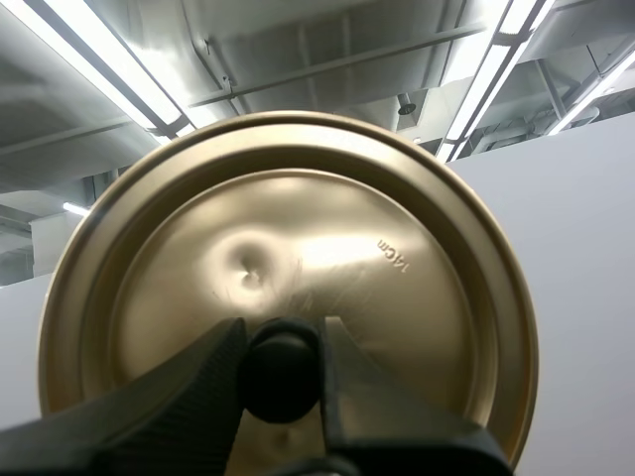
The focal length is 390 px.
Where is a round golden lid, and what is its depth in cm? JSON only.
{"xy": [263, 217], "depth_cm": 15.4}
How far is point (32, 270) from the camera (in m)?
3.987
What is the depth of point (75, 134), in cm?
237.9
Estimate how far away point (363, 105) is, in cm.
285.9
